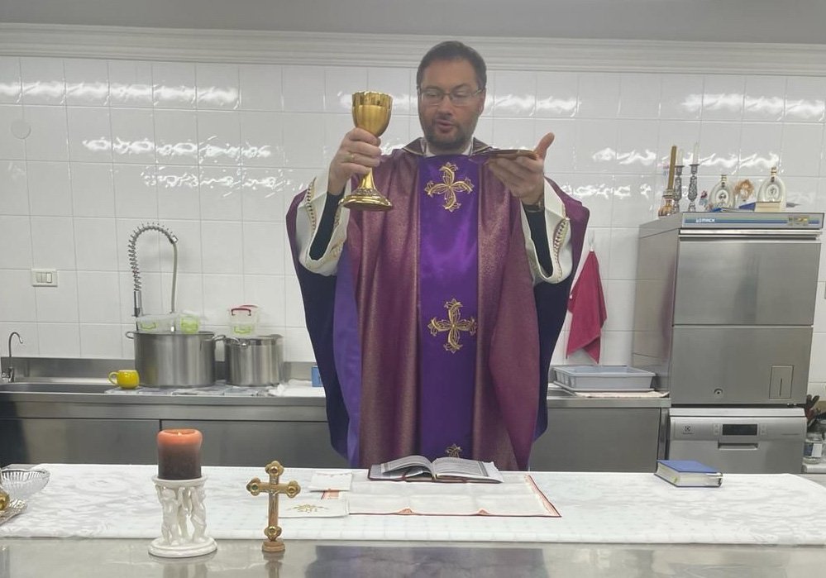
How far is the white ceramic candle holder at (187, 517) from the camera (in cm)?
78.6
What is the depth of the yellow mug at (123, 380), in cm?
236.7
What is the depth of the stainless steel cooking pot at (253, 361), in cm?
244.5
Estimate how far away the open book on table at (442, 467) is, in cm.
111.0
